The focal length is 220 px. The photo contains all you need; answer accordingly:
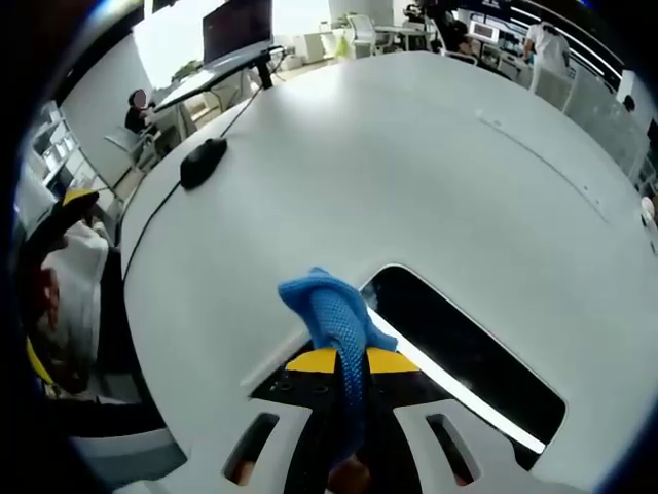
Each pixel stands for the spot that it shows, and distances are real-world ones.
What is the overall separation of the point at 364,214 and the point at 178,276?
0.200m

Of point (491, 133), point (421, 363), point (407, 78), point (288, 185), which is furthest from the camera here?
point (407, 78)

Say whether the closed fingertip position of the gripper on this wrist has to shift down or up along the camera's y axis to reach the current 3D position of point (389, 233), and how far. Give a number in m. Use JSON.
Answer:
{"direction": "up", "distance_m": 0.071}

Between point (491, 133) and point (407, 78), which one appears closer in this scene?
point (491, 133)

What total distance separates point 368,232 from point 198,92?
0.491 metres

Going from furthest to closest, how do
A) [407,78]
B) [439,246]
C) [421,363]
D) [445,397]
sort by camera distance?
[407,78] > [439,246] > [421,363] > [445,397]

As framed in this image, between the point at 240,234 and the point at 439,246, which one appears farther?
the point at 240,234

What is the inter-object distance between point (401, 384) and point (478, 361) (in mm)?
86

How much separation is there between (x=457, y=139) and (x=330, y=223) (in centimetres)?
20.9

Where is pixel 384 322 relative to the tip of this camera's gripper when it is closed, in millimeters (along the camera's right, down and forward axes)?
(16, -9, 10)

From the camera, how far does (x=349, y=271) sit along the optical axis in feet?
0.533

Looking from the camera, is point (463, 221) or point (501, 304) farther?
point (463, 221)

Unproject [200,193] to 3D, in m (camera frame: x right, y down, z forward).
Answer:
(-0.187, -0.078, 0.237)

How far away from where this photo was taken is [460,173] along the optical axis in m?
0.200

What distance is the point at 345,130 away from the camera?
0.841 feet

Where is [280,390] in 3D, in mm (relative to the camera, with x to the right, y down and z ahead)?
(-23, 51, 67)

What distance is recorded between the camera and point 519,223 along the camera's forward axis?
16.3cm

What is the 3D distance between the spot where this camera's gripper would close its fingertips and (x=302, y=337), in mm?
41

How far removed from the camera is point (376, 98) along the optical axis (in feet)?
0.998

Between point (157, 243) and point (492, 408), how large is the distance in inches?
15.17

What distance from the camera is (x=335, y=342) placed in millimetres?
103

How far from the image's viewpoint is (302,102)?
327mm

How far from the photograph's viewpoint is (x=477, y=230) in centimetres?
16.6

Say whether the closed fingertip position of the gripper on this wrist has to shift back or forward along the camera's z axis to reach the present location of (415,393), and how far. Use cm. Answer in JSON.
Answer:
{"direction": "back", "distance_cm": 6.4}

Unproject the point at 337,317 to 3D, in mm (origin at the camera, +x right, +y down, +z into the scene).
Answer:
(-2, 34, 110)

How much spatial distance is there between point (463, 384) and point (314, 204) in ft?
0.631

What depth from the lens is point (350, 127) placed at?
25.9 centimetres
